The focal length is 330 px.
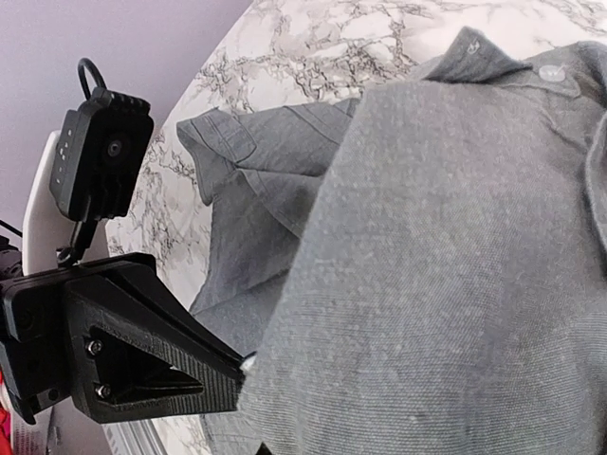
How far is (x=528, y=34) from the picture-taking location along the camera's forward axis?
17.1 cm

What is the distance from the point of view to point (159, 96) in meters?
0.502

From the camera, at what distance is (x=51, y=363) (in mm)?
104

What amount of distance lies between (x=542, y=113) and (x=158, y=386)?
0.797ft

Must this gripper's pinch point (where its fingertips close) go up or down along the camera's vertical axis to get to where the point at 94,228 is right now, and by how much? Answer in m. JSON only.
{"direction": "up", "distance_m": 0.050}

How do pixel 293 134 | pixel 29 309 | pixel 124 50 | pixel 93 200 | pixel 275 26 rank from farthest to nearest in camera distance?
1. pixel 124 50
2. pixel 275 26
3. pixel 293 134
4. pixel 93 200
5. pixel 29 309

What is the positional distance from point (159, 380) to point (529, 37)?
31.3cm

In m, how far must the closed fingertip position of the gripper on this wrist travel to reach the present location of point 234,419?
0.169

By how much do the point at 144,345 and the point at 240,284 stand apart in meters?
0.154

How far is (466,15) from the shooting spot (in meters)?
0.207

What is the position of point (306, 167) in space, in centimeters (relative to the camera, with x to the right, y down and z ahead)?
(0.9, -4.6, 25.7)

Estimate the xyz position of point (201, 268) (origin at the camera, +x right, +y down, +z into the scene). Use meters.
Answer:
(-0.090, 0.041, 0.301)

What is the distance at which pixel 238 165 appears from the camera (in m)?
0.293

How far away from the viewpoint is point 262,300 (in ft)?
0.783

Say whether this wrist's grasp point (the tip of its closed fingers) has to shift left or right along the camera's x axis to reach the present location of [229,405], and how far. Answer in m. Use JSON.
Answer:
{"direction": "left", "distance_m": 0.025}

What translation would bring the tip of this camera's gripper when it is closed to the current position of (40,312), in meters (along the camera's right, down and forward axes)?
(-0.098, -0.019, 0.002)

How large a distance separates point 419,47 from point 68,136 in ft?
0.823

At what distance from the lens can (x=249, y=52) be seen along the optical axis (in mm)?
375

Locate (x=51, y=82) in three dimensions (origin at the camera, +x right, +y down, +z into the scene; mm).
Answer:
(-379, -221, 377)

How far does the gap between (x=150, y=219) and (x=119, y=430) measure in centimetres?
28.3

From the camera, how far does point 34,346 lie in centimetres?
9.6

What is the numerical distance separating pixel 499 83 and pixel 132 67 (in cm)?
51.6

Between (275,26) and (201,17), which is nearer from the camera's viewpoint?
(275,26)

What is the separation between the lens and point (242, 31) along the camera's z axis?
0.412 m

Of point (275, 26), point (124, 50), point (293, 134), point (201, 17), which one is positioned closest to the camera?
point (293, 134)

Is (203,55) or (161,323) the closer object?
(161,323)

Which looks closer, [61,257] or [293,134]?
[61,257]
